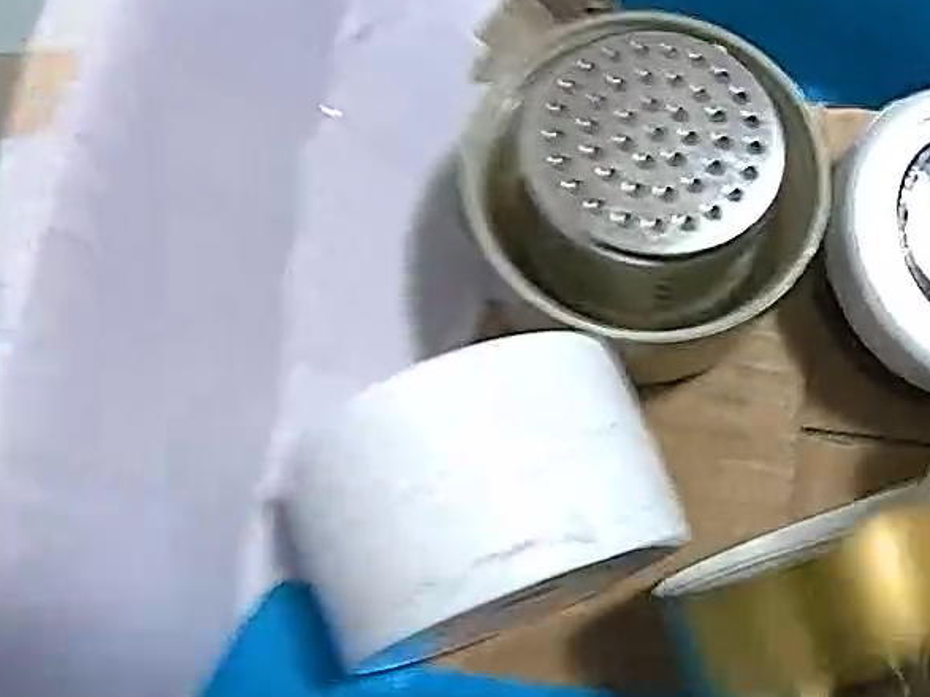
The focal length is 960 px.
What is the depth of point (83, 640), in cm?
14.1
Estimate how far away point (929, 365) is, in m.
0.220
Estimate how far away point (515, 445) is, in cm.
18.2
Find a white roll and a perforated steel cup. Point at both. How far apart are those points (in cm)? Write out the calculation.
White roll: at (499, 480), depth ≈ 18.0 cm
Perforated steel cup: at (648, 144), depth ≈ 20.1 cm
Gap in the image plane ≈ 7.7 cm
Depth gap = 20.1 - 18.0 = 2.1 cm
Total distance = √(gap in the image plane² + depth gap²) = √(7.7² + 2.1²) = 8.0 cm
